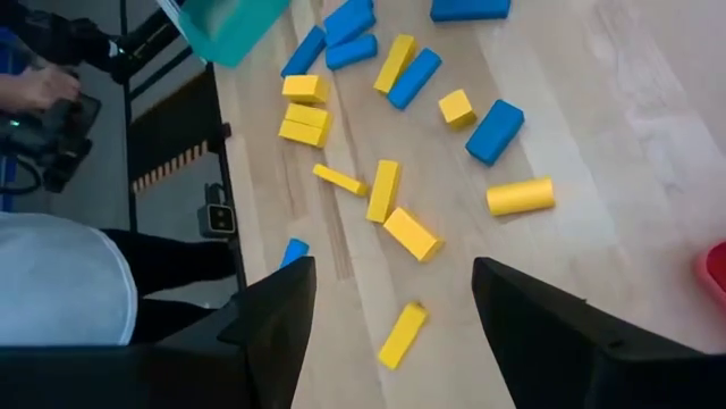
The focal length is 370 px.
Along the approach direction, how far must the gripper still advance to reach the yellow block seen at x=412, y=318? Tell me briefly.

Approximately 241mm.

Side offset from my fingertips to the yellow block seen at x=412, y=318? Tell me briefly.

Roughly 42mm right for the yellow block seen at x=412, y=318.

up or down, tool frame, gripper line to the yellow block seen at x=412, y=318, how far
Answer in a sentence.

Moving 203mm down aligns it.

